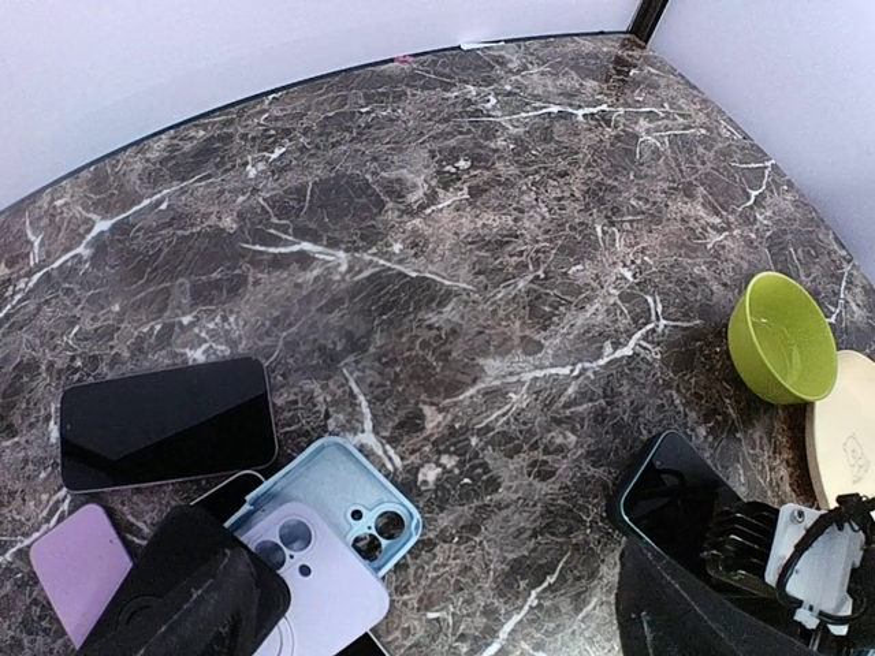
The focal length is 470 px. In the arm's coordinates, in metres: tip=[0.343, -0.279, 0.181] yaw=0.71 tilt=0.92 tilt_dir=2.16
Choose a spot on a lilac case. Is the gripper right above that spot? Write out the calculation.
Lilac case: at (338, 595)
Where the gripper would land: (392, 569)
Gap right in the picture ~ -0.027 m
Gap up in the picture ~ -0.013 m
Picture right, in the arm's axes = (cos(yaw), sin(yaw)) = (cos(0.71), sin(0.71)) = (0.758, 0.652)
Picture up, in the arm's axes = (-sin(yaw), cos(yaw)) = (-0.652, 0.758)
Move = gap right * picture right + gap up * picture up = -0.027 * (0.758, 0.652) + (-0.013) * (-0.652, 0.758) = (-0.012, -0.027) m
Target = tip + move = (0.343, -0.279) + (-0.012, -0.027) = (0.331, -0.306) m
Length of the move = sqrt((-0.012)**2 + (-0.027)**2) = 0.030 m
Lined up (within 0.02 m)? 0.030 >= 0.02, so no
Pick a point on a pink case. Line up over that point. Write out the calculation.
Pink case: at (79, 561)
Where the gripper would land: (392, 569)
Gap right in the picture ~ -0.187 m
Gap up in the picture ~ -0.018 m
Picture right, in the arm's axes = (cos(yaw), sin(yaw)) = (cos(0.71), sin(0.71)) = (0.758, 0.652)
Picture up, in the arm's axes = (-sin(yaw), cos(yaw)) = (-0.652, 0.758)
Move = gap right * picture right + gap up * picture up = -0.187 * (0.758, 0.652) + (-0.018) * (-0.652, 0.758) = (-0.130, -0.136) m
Target = tip + move = (0.343, -0.279) + (-0.130, -0.136) = (0.213, -0.415) m
Length of the move = sqrt((-0.130)**2 + (-0.136)**2) = 0.188 m
Lined up already (within 0.02 m)? 0.188 >= 0.02, so no
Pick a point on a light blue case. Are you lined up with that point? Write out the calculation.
Light blue case: at (332, 479)
Where the gripper would land: (392, 569)
Gap right in the picture ~ -0.033 m
Gap up in the picture ~ 0.049 m
Picture right, in the arm's axes = (cos(yaw), sin(yaw)) = (cos(0.71), sin(0.71)) = (0.758, 0.652)
Picture up, in the arm's axes = (-sin(yaw), cos(yaw)) = (-0.652, 0.758)
Move = gap right * picture right + gap up * picture up = -0.033 * (0.758, 0.652) + 0.049 * (-0.652, 0.758) = (-0.057, 0.016) m
Target = tip + move = (0.343, -0.279) + (-0.057, 0.016) = (0.286, -0.263) m
Length of the move = sqrt((-0.057)**2 + 0.016**2) = 0.059 m
Lined up (within 0.02 m)? 0.059 >= 0.02, so no
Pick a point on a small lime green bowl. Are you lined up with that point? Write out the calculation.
Small lime green bowl: at (782, 342)
Where the gripper would land: (392, 569)
Gap right in the picture ~ 0.332 m
Gap up in the picture ~ 0.147 m
Picture right, in the arm's axes = (cos(yaw), sin(yaw)) = (cos(0.71), sin(0.71)) = (0.758, 0.652)
Picture up, in the arm's axes = (-sin(yaw), cos(yaw)) = (-0.652, 0.758)
Move = gap right * picture right + gap up * picture up = 0.332 * (0.758, 0.652) + 0.147 * (-0.652, 0.758) = (0.156, 0.328) m
Target = tip + move = (0.343, -0.279) + (0.156, 0.328) = (0.499, 0.049) m
Length of the move = sqrt(0.156**2 + 0.328**2) = 0.363 m
Lined up (within 0.02 m)? 0.363 >= 0.02, so no
